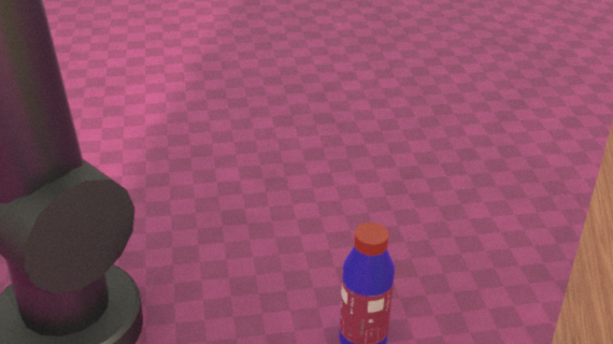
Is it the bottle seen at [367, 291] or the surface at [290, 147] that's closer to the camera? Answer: the bottle seen at [367, 291]
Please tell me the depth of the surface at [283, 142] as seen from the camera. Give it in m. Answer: 1.06 meters
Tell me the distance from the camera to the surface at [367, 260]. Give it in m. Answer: 0.71 meters
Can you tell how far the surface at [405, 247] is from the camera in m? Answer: 0.89 meters
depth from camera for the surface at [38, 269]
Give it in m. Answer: 0.65 meters
